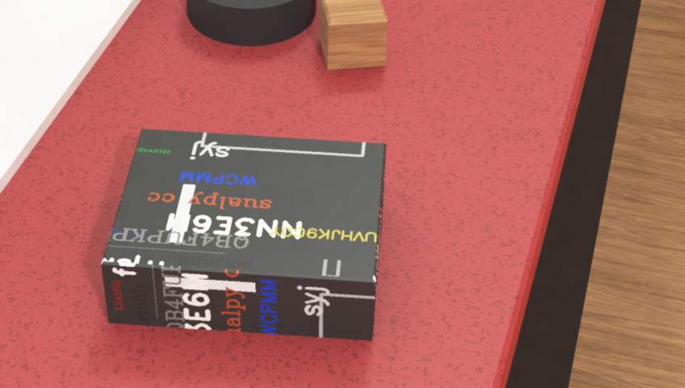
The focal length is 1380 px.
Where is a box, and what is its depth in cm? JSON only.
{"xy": [248, 235], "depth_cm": 46.1}
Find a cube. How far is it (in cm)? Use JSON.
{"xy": [353, 33], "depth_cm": 57.1}
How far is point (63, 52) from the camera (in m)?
0.579
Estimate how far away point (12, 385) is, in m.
0.447
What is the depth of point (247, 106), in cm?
56.2
